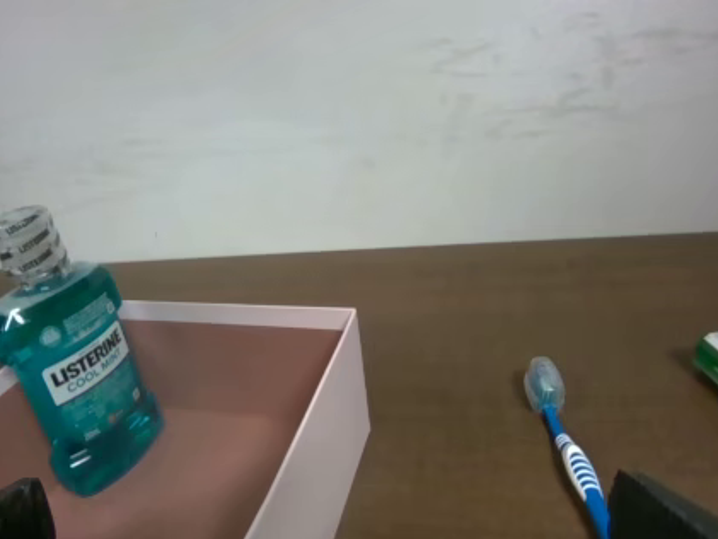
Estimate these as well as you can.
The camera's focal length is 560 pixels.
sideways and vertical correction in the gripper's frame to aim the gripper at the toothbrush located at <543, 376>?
Go 14.6 cm right and 11.9 cm down.
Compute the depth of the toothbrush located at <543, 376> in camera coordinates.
Close to 35.8 cm.
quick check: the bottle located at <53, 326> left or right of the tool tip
Left, judging by the image.
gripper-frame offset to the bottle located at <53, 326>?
Shift 14.3 cm left, 6.3 cm down and 19.3 cm forward.
